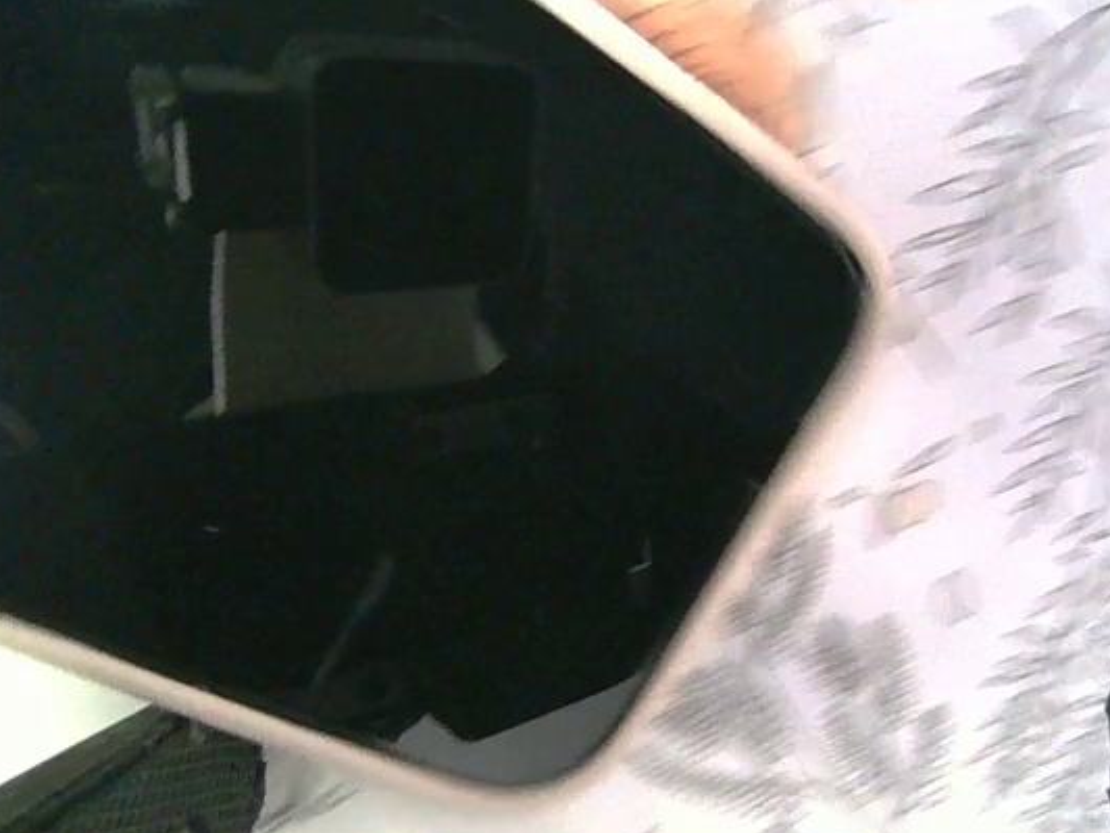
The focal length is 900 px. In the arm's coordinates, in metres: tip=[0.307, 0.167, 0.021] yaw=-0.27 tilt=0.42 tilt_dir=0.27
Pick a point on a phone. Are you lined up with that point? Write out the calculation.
Phone: at (413, 567)
Going straight down, the gripper lands at: (647, 656)
Gap right in the image ~ -0.026 m
Gap up in the image ~ 0.016 m
Image right, in the arm's axes = (cos(yaw), sin(yaw)) = (cos(-0.27), sin(-0.27)) = (0.964, -0.267)
Image up, in the arm's axes = (-sin(yaw), cos(yaw)) = (0.267, 0.964)
Move = gap right * image right + gap up * image up = -0.026 * (0.964, -0.267) + 0.016 * (0.267, 0.964) = (-0.021, 0.022) m
Target = tip + move = (0.307, 0.167) + (-0.021, 0.022) = (0.286, 0.189) m
Distance to move = sqrt((-0.021)**2 + 0.022**2) = 0.030 m
Lined up (within 0.02 m)? 0.030 >= 0.02, so no
